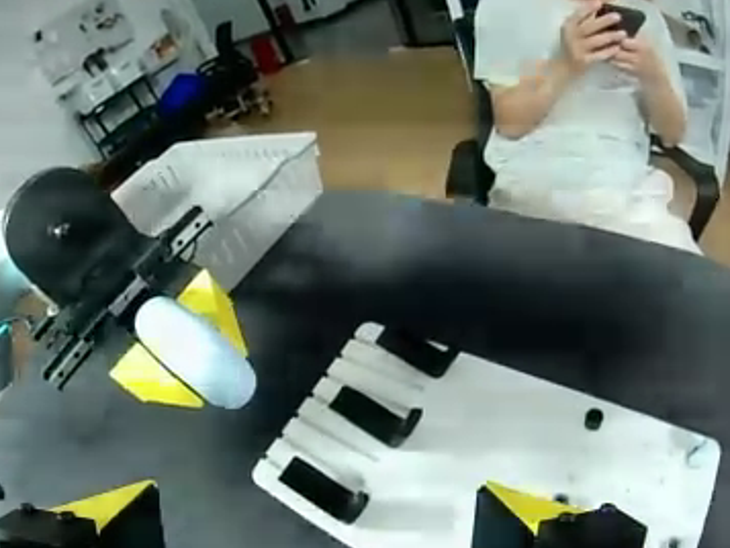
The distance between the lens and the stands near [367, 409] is 10.8 in.
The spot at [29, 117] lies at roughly 113.1 in from the camera.
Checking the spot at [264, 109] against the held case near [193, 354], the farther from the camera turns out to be the spot at [264, 109].
